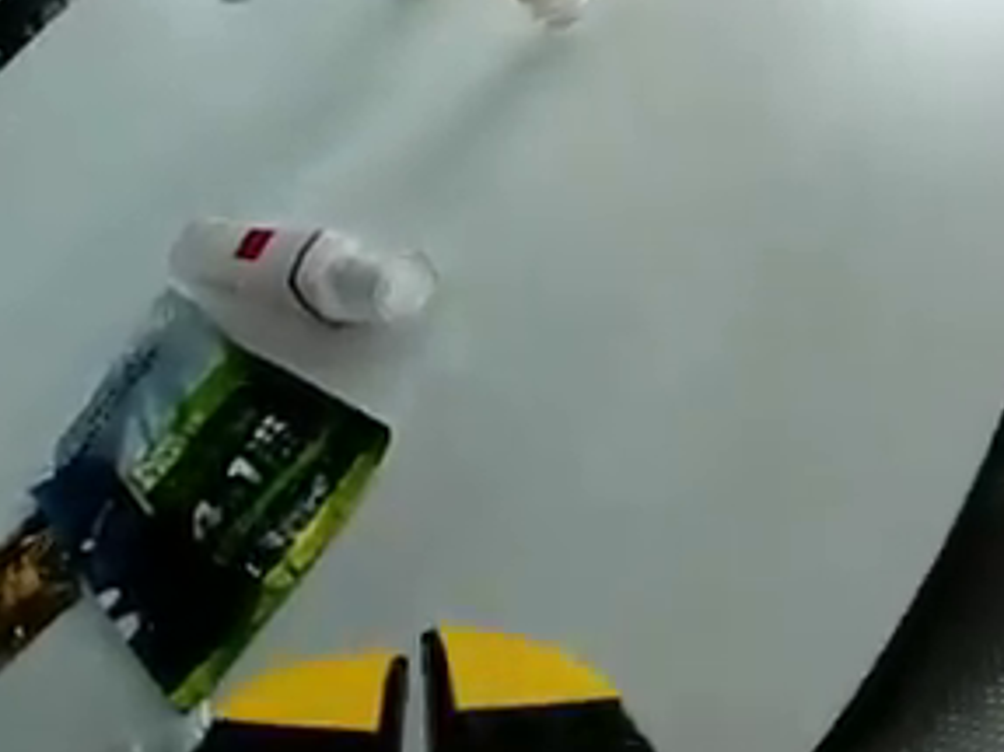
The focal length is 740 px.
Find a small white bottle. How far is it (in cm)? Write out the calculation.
Position in the image: (316, 271)
Edge pixels: (292, 311), (314, 230)
Apparent size = sqrt((314 - 292)**2 + (311 - 230)**2) = 84 px
Real size ~ 3.0 cm
Depth = focal length * real size / apparent size = 740 * 3.0 / 84 = 26.4 cm
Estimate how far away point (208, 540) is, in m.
0.237
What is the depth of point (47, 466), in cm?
30.7
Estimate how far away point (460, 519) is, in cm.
20.4
